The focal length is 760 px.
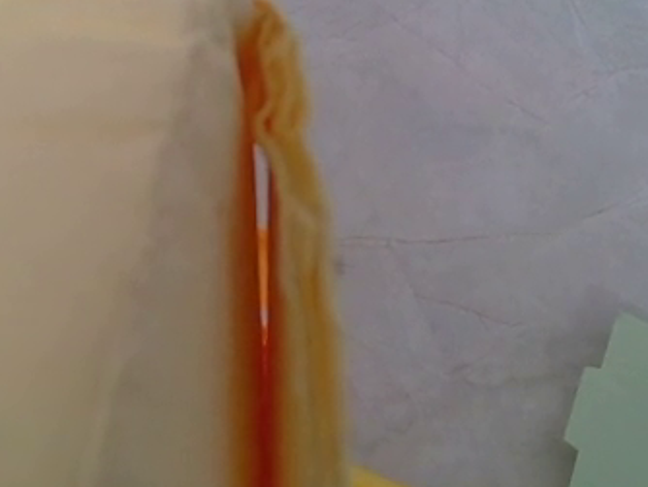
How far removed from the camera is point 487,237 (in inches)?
8.53

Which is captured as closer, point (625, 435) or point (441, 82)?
point (625, 435)

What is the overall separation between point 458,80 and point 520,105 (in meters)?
0.020

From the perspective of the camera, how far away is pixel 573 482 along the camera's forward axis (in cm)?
19.3

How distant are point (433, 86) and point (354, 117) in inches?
1.02

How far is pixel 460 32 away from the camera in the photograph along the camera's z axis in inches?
9.46

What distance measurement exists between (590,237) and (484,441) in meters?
0.062

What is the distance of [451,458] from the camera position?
0.199 meters

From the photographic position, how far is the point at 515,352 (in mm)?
205

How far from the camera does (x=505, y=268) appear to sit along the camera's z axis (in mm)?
213

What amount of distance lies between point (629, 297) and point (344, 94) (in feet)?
0.328

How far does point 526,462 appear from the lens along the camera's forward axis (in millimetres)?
196

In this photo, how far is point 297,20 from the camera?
0.251 m

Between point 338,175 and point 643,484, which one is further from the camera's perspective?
point 338,175

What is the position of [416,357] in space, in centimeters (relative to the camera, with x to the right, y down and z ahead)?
(2.4, 3.0, 20.8)

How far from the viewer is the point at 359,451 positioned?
0.202 m

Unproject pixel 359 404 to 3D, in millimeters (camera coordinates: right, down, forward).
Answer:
(9, 42, 206)

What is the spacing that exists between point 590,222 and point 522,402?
5.3 cm

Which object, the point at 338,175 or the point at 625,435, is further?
the point at 338,175

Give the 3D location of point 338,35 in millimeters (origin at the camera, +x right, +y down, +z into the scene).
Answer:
(4, -68, 246)
